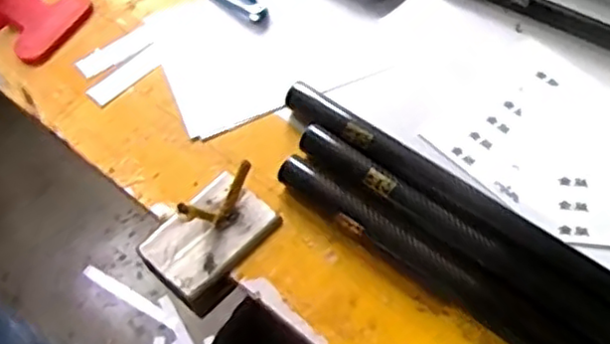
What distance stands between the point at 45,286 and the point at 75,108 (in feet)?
2.682

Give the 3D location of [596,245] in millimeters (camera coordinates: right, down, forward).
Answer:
(191, 47, 403)

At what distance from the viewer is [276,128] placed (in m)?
0.477

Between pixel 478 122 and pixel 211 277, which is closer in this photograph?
pixel 211 277

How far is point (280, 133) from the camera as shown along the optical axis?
1.559 ft

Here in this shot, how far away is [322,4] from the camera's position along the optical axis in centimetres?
53.4

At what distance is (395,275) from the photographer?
403 millimetres

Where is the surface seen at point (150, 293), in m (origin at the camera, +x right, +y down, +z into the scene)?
(-0.278, 0.223, 1.176)

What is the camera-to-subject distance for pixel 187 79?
509 mm

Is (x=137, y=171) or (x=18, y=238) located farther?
(x=18, y=238)

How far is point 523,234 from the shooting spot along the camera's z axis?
39.5 cm

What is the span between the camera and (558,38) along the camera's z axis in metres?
0.492

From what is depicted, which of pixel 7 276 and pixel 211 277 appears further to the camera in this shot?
pixel 7 276

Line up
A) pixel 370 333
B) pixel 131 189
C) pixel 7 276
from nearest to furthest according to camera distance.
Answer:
1. pixel 370 333
2. pixel 131 189
3. pixel 7 276

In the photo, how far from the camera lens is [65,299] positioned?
1.184 meters

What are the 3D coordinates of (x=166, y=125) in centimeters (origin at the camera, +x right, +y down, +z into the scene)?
(-10.0, -3.2, 48.6)

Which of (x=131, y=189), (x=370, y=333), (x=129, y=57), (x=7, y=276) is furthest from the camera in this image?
(x=7, y=276)

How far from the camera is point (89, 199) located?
1273 mm

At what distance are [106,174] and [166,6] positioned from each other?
0.159m

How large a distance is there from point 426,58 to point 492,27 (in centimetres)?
5.9

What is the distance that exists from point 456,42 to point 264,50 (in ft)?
0.489

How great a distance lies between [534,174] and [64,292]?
3.261 ft

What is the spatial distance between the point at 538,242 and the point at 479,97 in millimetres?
128
